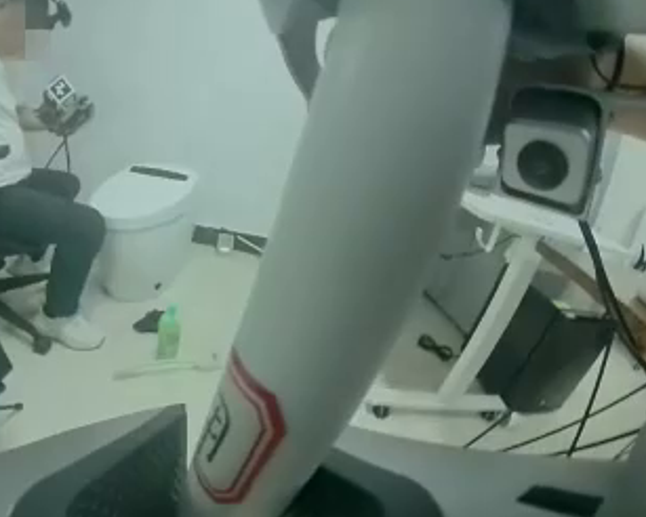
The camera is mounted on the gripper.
**Question:** Compare the depth of pixel (192, 133) and pixel (137, 337). Which is farther?
**Answer:** pixel (192, 133)

**Question:** In terms of distance from the camera, does pixel (249, 230) exceed the green bottle?
**Answer:** yes

